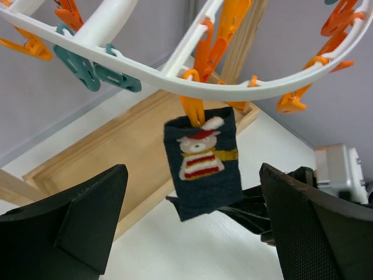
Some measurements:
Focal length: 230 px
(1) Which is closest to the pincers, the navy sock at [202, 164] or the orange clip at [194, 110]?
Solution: The orange clip.
